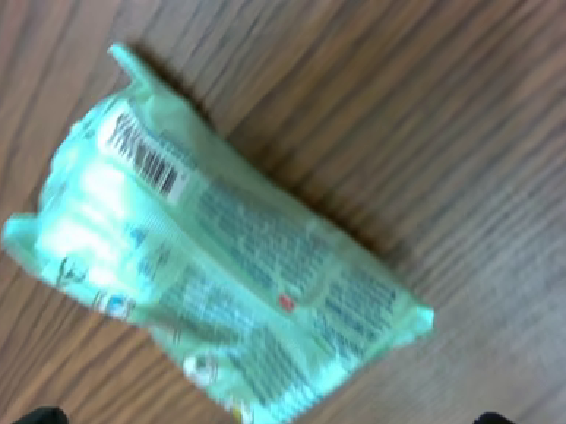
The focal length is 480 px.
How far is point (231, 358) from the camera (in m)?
0.155
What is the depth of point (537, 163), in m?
0.151
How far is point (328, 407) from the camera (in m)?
0.201
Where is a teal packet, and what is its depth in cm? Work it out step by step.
Pixel: (164, 236)
Edges: (62, 146), (341, 384)
Size in the image = √((341 − 62)² + (384 − 146)²) = 367 px
Physical size ≈ 11.3 cm
Depth = focal length × physical size ÷ size in the image = 480 × 11.3 ÷ 367 = 14.8 cm
